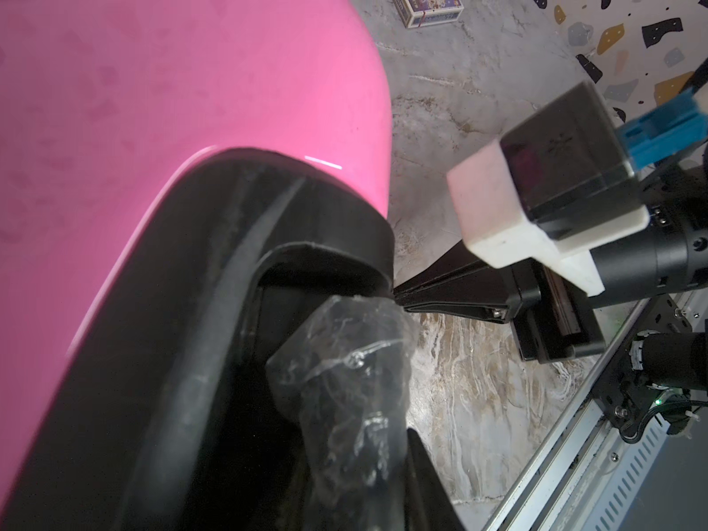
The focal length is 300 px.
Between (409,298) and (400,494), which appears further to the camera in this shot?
(409,298)

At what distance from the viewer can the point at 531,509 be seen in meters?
0.32

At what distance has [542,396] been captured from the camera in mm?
349

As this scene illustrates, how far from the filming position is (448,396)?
12.59 inches

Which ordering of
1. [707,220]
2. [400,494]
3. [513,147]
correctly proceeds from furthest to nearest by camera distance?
[707,220], [513,147], [400,494]

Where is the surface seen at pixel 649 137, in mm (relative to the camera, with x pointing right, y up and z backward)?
(84, 34, -85)

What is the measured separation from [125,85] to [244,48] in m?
0.03

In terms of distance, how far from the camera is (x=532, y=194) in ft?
0.29

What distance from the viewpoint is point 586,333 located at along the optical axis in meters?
0.14

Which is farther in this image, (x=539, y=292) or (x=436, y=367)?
(x=436, y=367)

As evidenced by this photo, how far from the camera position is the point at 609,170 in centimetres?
7.7

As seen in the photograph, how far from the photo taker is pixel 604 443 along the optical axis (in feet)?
1.18

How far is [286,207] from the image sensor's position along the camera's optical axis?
0.208 feet

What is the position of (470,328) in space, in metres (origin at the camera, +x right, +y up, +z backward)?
(0.135, -0.069, -0.342)

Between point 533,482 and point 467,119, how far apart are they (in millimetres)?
422

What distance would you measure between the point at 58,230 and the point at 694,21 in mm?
714

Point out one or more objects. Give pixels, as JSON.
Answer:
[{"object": "plastic-wrapped handle", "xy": [345, 382]}]

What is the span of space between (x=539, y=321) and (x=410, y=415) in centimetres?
19.4
